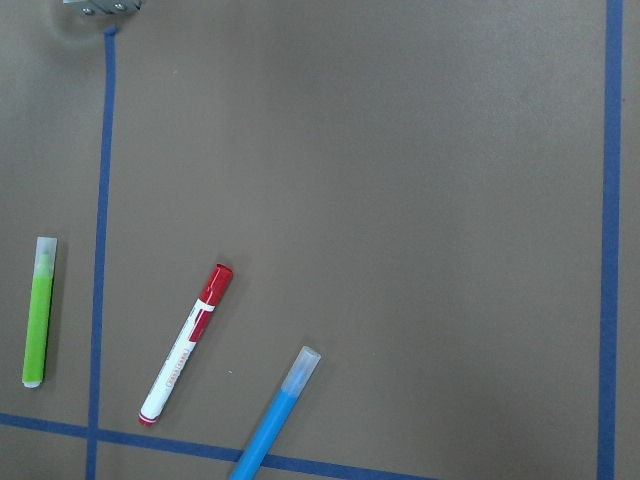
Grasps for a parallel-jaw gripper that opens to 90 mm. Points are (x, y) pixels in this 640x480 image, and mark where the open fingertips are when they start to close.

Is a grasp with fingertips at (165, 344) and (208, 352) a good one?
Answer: Yes

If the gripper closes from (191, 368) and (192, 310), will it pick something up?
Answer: No

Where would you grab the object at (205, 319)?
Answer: [[171, 333], [206, 356]]

